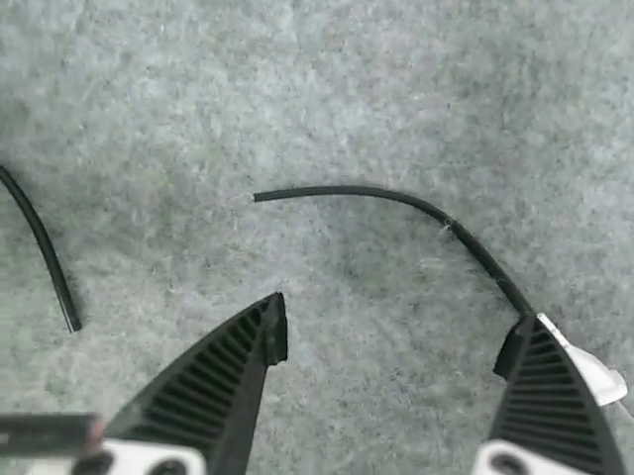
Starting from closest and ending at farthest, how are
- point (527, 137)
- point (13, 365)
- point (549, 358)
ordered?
point (549, 358) → point (13, 365) → point (527, 137)

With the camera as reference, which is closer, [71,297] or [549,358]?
[549,358]

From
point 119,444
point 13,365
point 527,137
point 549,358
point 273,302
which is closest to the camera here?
point 119,444

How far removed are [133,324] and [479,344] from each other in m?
0.134

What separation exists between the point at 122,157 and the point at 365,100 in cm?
9.5

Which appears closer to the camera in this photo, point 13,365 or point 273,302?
point 273,302

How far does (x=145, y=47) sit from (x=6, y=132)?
2.34 inches

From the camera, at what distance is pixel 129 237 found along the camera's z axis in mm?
167

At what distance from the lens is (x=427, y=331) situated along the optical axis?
17.7 cm

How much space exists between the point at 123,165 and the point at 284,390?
4.11 inches

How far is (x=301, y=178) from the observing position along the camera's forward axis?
0.570 ft

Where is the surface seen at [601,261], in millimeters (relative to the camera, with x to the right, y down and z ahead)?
(114, 10, 186)

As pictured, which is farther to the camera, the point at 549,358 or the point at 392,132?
the point at 392,132

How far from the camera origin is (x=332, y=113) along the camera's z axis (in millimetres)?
176

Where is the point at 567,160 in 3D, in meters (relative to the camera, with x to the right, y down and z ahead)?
(0.099, -0.032, 0.185)

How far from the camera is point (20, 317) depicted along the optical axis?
0.163 meters

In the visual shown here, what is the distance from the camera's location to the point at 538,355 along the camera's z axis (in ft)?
0.340

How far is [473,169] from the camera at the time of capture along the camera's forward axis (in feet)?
0.593

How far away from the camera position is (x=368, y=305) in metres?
0.175

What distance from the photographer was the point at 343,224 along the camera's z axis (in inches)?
6.88

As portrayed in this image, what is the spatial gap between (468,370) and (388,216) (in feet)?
0.228

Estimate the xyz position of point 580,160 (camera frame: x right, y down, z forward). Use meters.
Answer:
(0.105, -0.032, 0.186)

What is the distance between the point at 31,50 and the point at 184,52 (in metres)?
0.056
